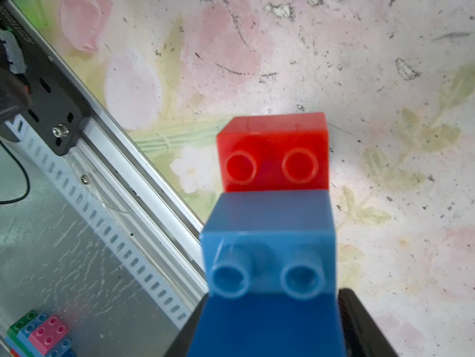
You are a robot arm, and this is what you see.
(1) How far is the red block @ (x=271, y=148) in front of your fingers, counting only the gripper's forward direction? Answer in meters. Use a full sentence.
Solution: The along-axis distance from the fingertips to the red block @ (x=271, y=148) works out to 0.020 m.
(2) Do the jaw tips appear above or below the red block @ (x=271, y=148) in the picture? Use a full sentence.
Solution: In the picture, the jaw tips are below the red block @ (x=271, y=148).
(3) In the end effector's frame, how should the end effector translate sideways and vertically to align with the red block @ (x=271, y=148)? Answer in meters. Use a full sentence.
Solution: The in-plane displacement from the gripper axis to the red block @ (x=271, y=148) amounts to 0.002 m to the left and 0.046 m up.
